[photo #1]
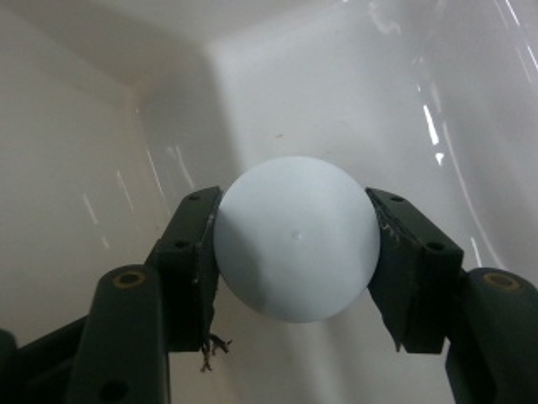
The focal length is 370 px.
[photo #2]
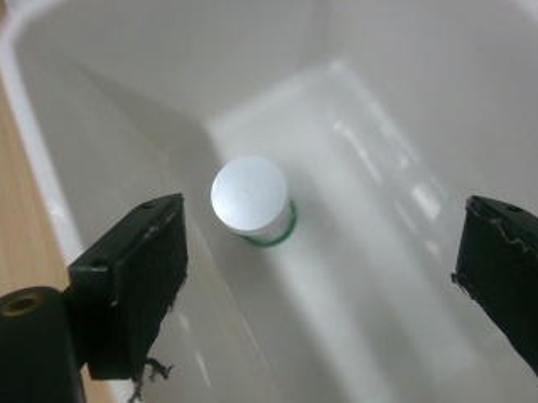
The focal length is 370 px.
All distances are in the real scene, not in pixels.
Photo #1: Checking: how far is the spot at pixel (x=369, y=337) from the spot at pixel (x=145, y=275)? 10.7cm
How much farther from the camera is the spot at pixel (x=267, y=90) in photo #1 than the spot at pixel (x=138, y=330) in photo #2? 7.6cm
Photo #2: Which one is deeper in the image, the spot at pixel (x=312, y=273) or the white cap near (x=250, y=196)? the spot at pixel (x=312, y=273)
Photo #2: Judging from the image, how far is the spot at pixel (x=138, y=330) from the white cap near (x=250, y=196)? 13.2cm
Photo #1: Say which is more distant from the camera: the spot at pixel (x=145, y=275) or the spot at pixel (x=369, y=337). the spot at pixel (x=369, y=337)
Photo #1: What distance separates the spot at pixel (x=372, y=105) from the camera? 14.5cm
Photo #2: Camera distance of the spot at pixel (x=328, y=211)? 24.5cm
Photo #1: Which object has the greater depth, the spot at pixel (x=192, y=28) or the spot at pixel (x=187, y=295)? the spot at pixel (x=192, y=28)
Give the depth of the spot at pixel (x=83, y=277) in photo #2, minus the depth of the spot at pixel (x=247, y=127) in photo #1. -8.6cm
